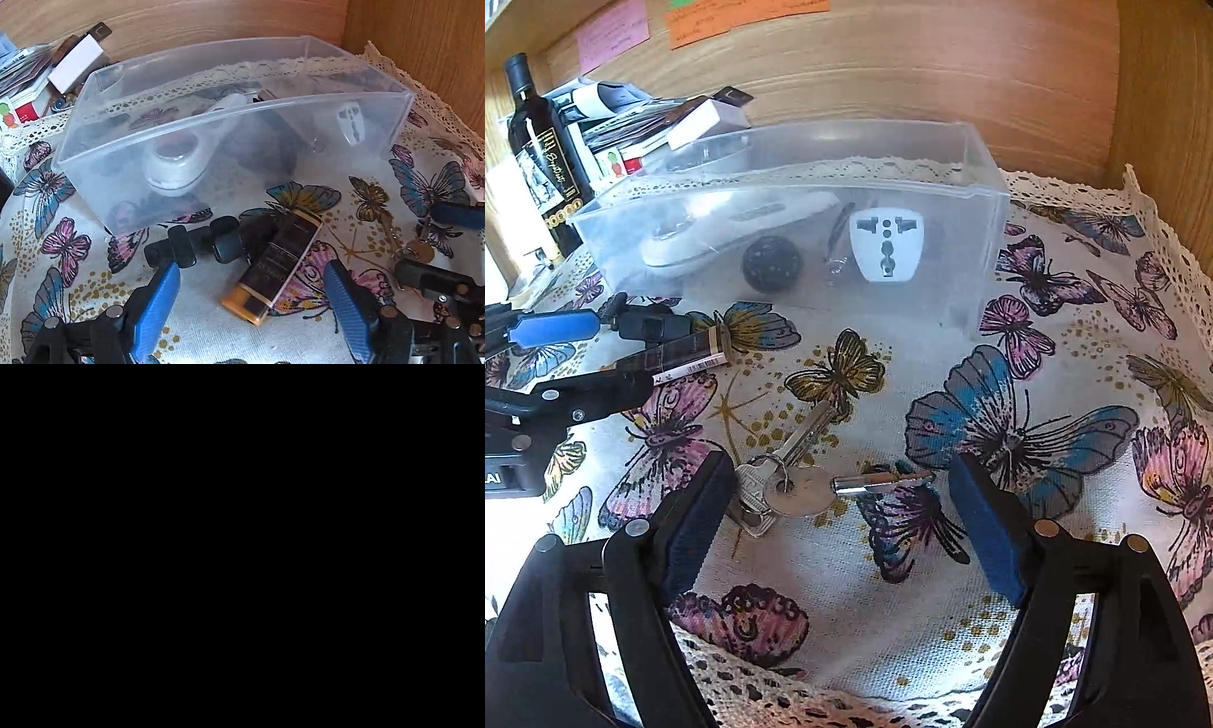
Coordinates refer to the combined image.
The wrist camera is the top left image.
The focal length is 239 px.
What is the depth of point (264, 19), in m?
0.31
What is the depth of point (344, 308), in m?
0.08
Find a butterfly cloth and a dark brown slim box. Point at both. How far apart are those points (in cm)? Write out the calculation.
Butterfly cloth: pixel (245, 343), depth ≈ 10.8 cm
Dark brown slim box: pixel (277, 263), depth ≈ 12.8 cm
Difference in the image plane ≈ 4.3 cm
Depth difference = 12.8 − 10.8 = 2.0 cm
Straight-line distance = √(difference in the image plane² + depth difference²) = √(4.3² + 2.0²) = 4.7 cm
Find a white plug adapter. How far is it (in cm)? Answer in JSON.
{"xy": [349, 121], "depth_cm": 15.1}
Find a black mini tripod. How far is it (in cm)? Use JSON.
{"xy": [194, 242], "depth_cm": 13.2}
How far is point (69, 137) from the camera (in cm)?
10.3
